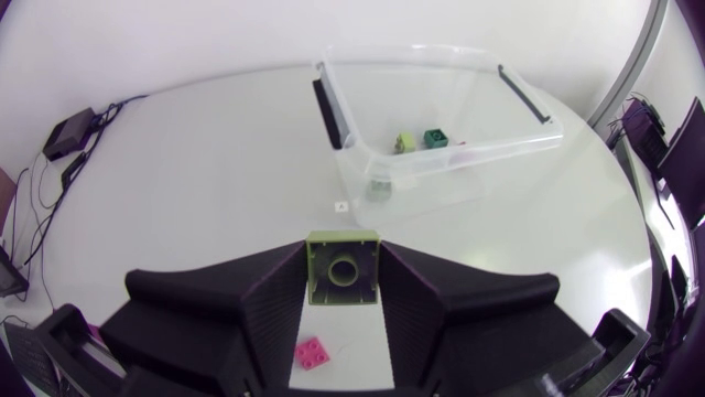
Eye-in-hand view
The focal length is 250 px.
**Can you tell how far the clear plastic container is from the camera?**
15.3in

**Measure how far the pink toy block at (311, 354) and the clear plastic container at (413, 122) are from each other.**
14.2in

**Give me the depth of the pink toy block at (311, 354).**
8.7in

